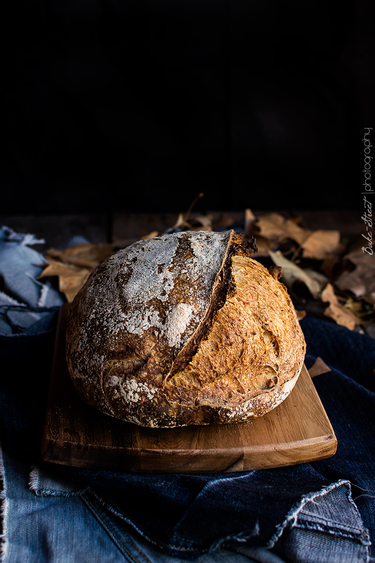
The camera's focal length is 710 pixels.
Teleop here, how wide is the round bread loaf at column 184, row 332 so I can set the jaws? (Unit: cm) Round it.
~19 centimetres
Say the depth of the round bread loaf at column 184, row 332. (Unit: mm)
~572 millimetres
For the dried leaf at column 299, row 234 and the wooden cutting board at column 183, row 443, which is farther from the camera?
The dried leaf
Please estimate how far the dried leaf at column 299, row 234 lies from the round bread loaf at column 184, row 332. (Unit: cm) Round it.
~44 centimetres
